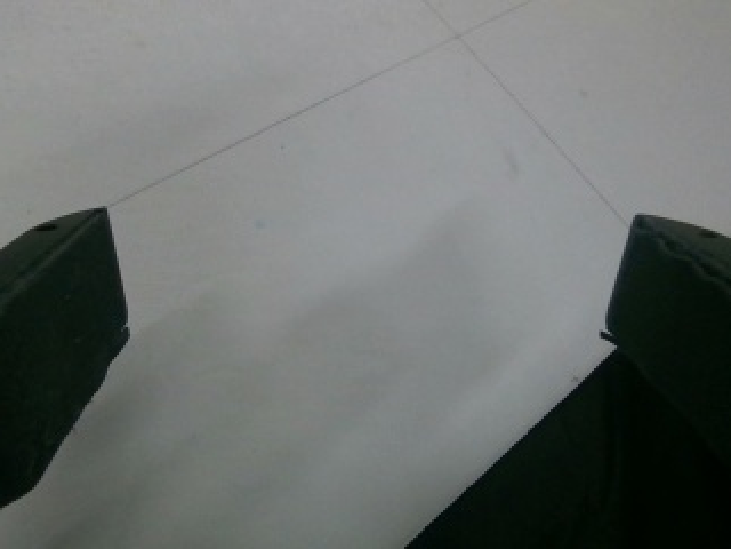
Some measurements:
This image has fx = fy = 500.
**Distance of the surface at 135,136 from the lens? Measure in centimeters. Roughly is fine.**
13 centimetres

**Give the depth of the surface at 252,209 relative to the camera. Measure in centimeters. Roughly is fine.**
13 centimetres

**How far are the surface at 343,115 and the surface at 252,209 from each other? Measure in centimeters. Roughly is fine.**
4 centimetres

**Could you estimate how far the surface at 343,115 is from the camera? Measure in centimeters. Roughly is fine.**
15 centimetres

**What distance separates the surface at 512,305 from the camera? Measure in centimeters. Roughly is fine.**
14 centimetres

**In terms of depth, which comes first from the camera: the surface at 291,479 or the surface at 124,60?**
the surface at 291,479

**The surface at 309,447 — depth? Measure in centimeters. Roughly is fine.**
11 centimetres

